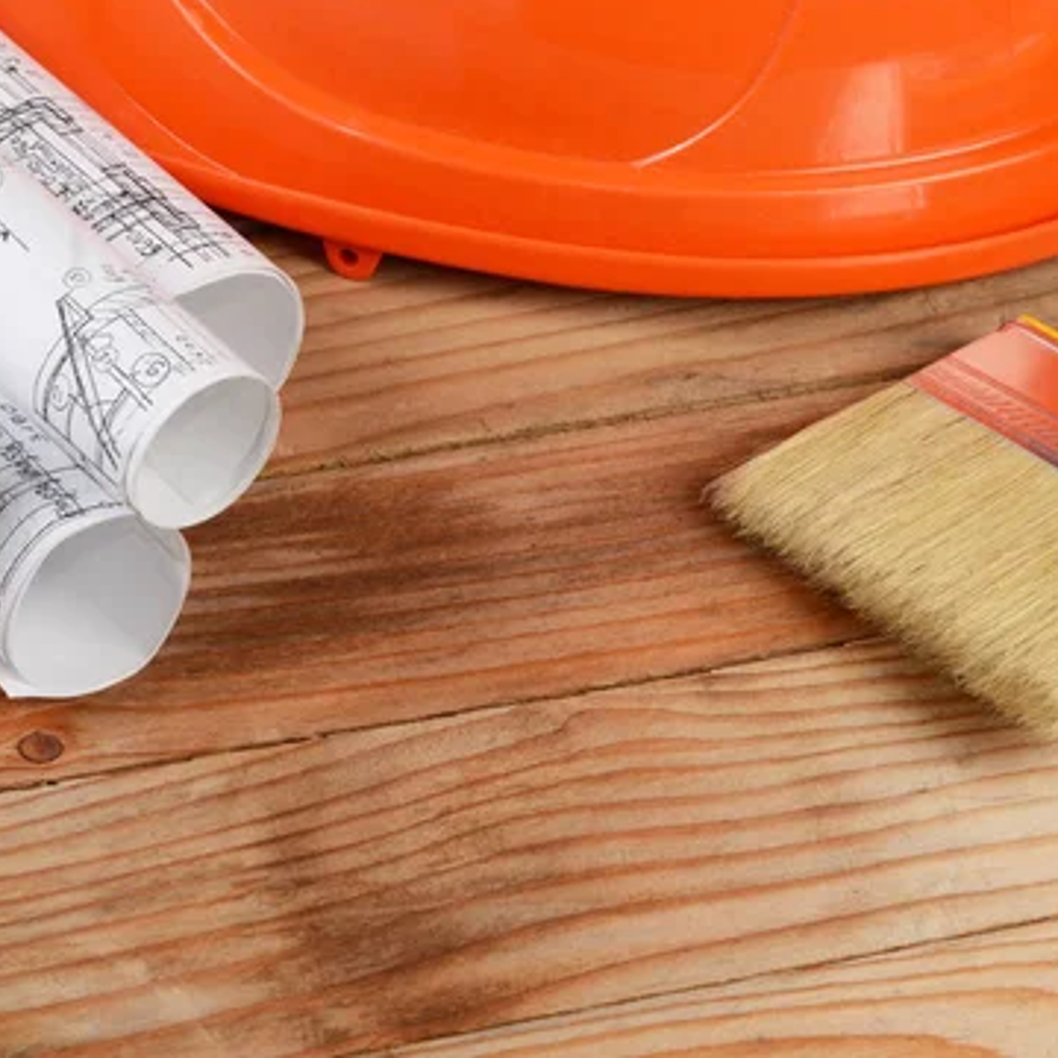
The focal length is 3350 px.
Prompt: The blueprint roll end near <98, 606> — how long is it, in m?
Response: About 0.041 meters

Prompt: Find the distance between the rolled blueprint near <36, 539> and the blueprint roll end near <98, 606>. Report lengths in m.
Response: About 0.026 meters

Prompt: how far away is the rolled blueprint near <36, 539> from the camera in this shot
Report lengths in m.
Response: About 0.622 meters

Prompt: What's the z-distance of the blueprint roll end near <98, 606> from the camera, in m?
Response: About 0.642 meters

